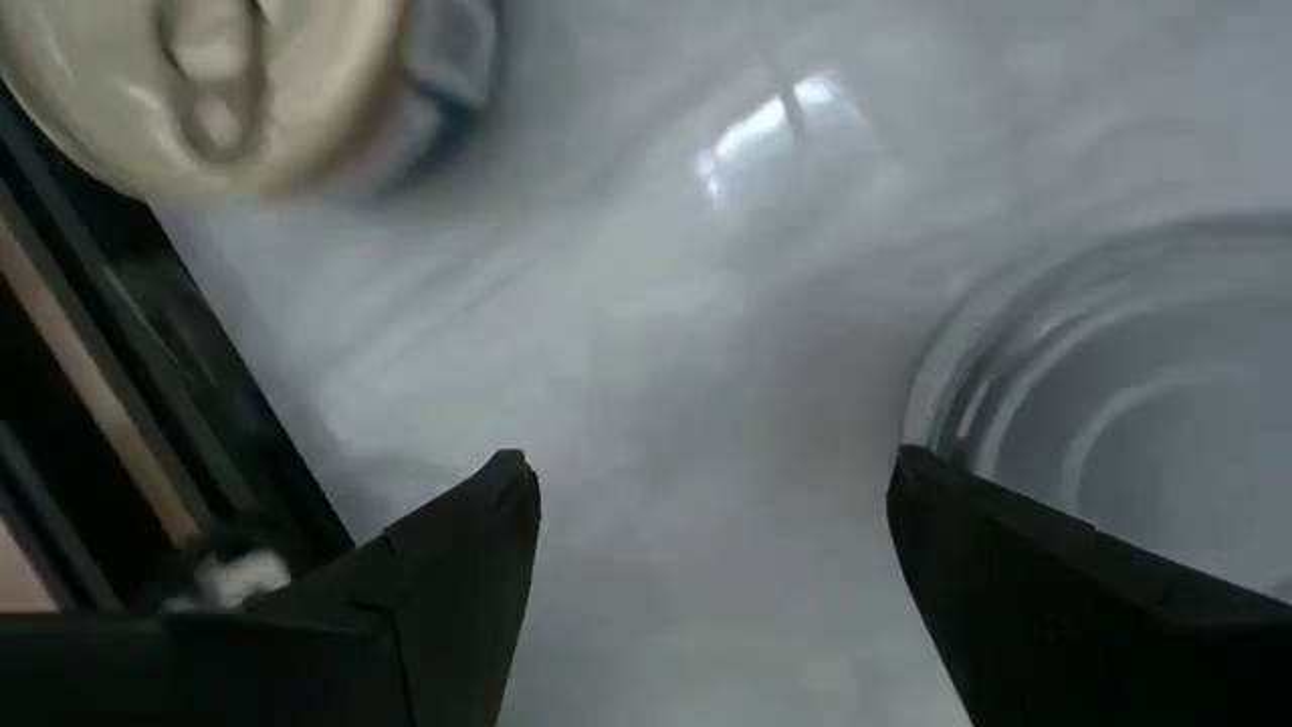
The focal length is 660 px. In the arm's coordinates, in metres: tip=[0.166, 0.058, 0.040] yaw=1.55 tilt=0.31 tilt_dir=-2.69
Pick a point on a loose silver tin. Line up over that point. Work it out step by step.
Loose silver tin: at (1131, 406)
Going straight down, the gripper lands at: (722, 441)
Error right in the image ~ 0.083 m
Error up in the image ~ 0.010 m
Image right, in the arm's axes = (cos(yaw), sin(yaw)) = (cos(1.55), sin(1.55)) = (0.021, 1.000)
Image up, in the arm's axes = (-sin(yaw), cos(yaw)) = (-1.000, 0.021)
Move = error right * image right + error up * image up = 0.083 * (0.021, 1.000) + 0.010 * (-1.000, 0.021) = (-0.008, 0.083) m
Goal = tip + move = (0.166, 0.058) + (-0.008, 0.083) = (0.158, 0.141) m
Distance to move = sqrt((-0.008)**2 + 0.083**2) = 0.083 m
Lined up before the move (within 0.02 m)? 0.083 >= 0.02, so no
